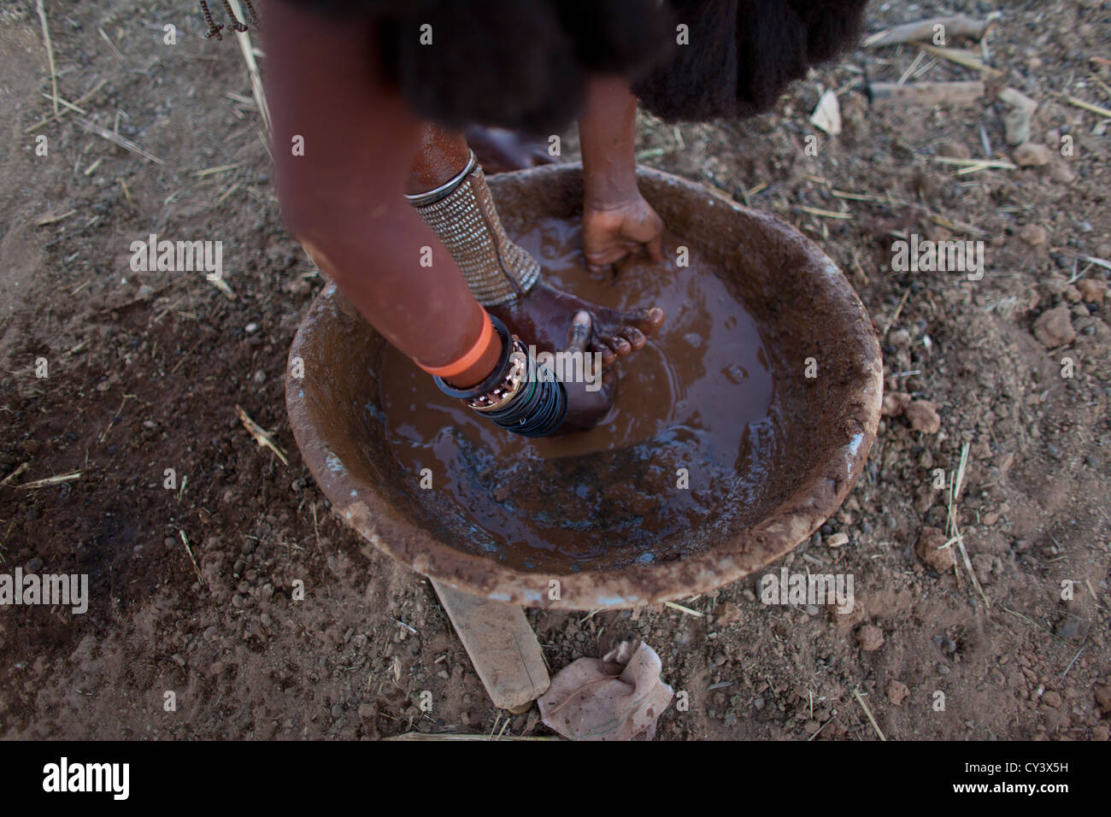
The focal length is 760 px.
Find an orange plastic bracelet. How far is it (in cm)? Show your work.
Location: (467, 355)
Edge pixels: (440, 377), (492, 329)
Size in the image = sqrt((492 - 440)^2 + (377 - 329)^2) = 71 px
Actual size: about 6.3 cm
Depth = focal length * actual size / size in the image = 760 * 6.3 / 71 = 67.4 cm
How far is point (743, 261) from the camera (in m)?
0.999
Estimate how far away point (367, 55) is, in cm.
43.7
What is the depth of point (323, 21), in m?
0.416
